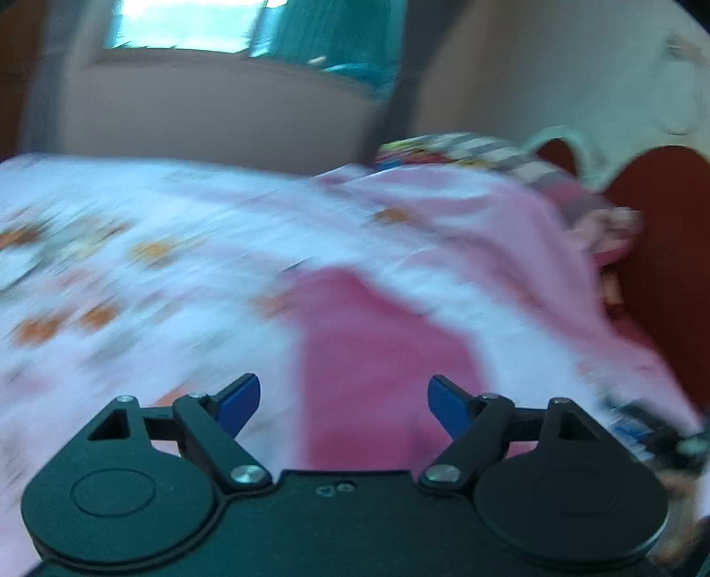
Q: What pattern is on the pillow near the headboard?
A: Stripes
Q: Give me the depth of the pale pink flowered bedsheet at column 133, row 275. Measure in meters.
A: about 0.33 meters
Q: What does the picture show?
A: A blurry bedroom view of a bed with a pale floral sheet, a pillow and a window behind it, with a black gripper in the foreground.
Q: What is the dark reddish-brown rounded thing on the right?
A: A headboard
